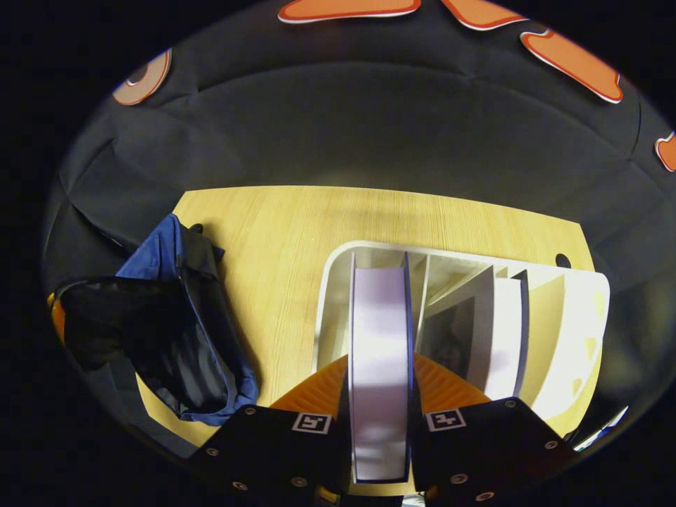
which nearer the wooden table seen at (286, 239) or the spot at (524, 291):
spot at (524, 291)
distance from camera to the spot at (439, 337) (cm):
19.3
the spot at (301, 396) vs the spot at (376, 215) farther:
spot at (376, 215)
the book seen at (378, 365) distance from viewpoint (cm):
10.6
depth reading for the spot at (356, 422) (cm):
8.6
